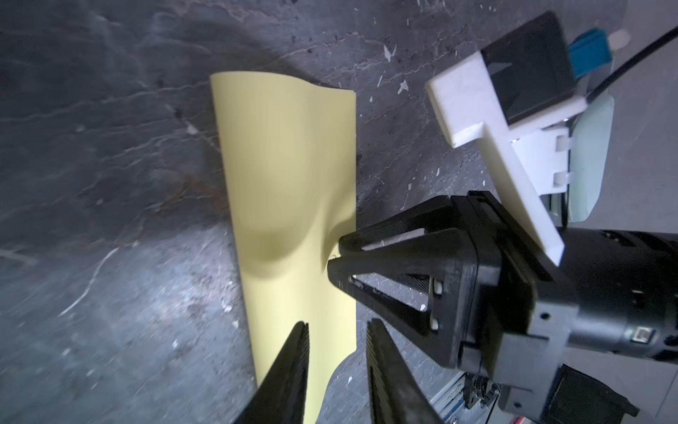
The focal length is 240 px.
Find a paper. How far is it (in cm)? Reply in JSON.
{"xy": [286, 122], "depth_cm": 11.8}
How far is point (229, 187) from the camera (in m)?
0.121
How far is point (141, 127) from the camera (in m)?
0.101
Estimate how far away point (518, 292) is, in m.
0.092
